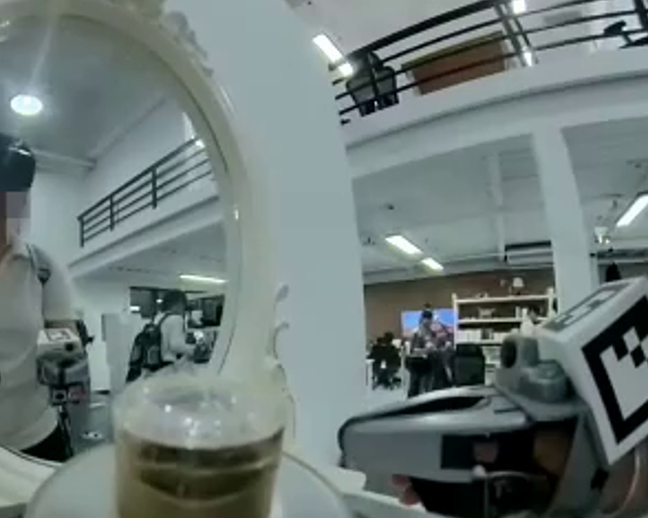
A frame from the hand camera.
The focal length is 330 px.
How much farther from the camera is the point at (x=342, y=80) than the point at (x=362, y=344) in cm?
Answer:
258.0 centimetres.
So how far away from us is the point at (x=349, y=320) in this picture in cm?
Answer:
93.1 centimetres.
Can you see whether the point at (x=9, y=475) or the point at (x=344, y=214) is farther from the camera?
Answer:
The point at (x=344, y=214).
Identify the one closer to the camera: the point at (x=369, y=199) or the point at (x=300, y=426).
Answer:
The point at (x=300, y=426).
